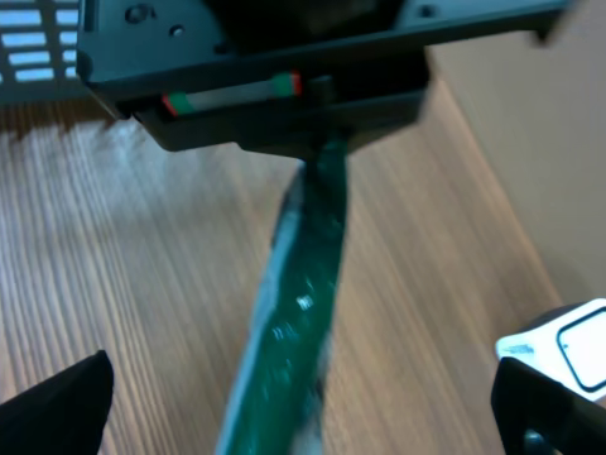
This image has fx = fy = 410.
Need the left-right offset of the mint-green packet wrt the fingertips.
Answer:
0.7 centimeters left
